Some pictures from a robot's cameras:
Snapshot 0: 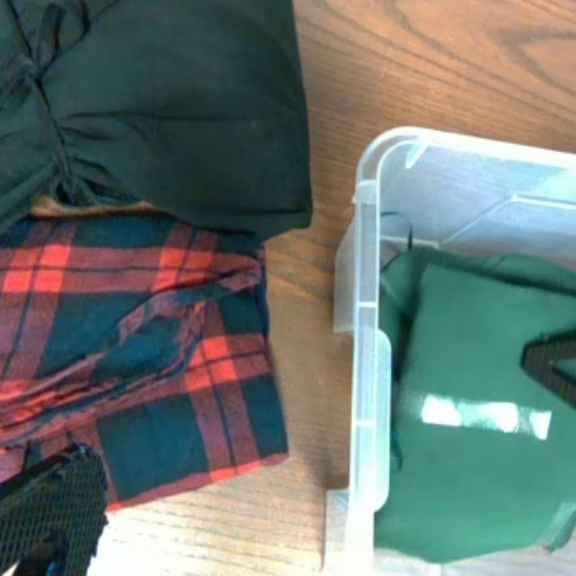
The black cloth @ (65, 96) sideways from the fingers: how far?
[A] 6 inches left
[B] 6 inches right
A
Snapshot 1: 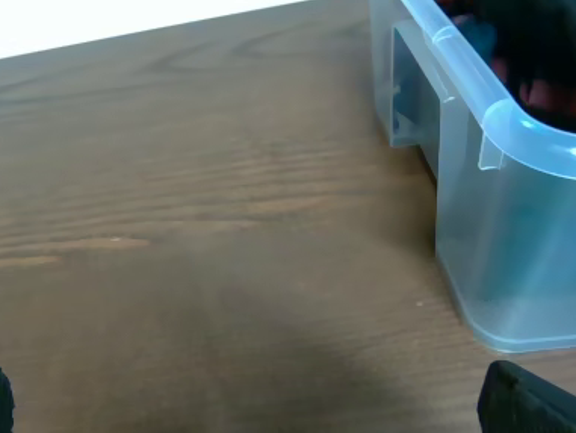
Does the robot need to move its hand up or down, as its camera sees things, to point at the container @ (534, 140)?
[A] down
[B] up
B
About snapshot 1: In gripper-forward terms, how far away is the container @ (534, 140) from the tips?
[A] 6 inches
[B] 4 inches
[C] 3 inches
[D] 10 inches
C
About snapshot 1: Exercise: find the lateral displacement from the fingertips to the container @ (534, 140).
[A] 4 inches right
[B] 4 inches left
A
